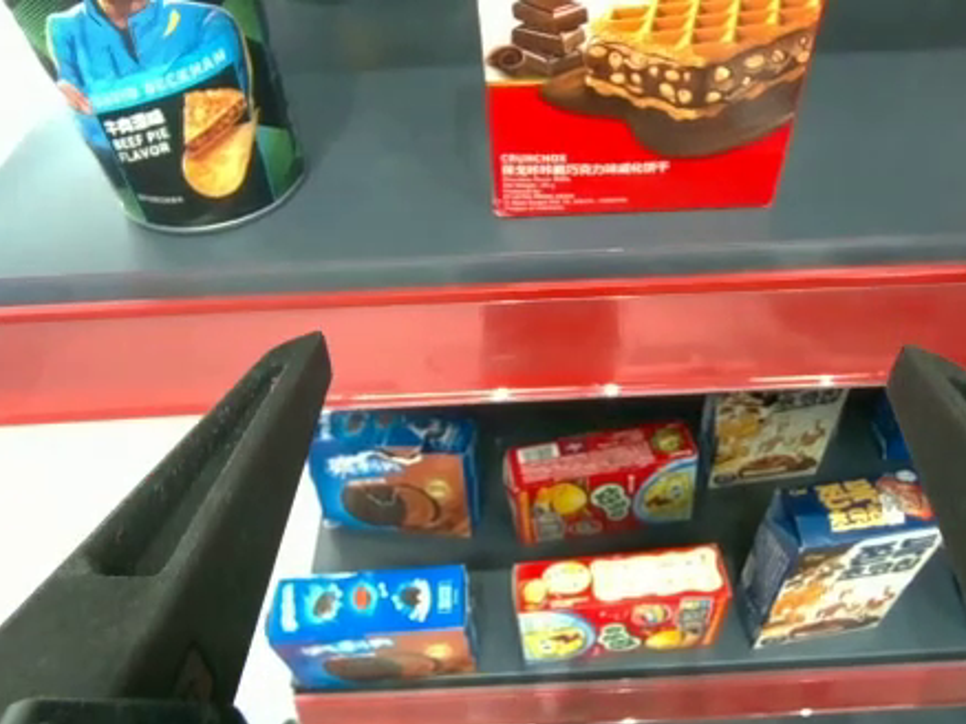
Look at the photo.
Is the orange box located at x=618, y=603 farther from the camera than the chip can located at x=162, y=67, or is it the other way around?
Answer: orange box
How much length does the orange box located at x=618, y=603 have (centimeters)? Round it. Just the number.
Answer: 14
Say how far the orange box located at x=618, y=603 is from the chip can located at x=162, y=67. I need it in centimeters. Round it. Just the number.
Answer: 38
